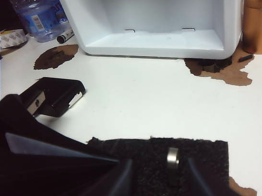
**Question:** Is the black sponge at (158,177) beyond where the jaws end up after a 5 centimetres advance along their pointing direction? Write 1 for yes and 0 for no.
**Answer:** 0

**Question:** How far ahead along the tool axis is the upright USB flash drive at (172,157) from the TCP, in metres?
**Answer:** 0.02 metres

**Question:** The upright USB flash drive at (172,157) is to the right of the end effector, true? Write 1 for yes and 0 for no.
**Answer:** 1

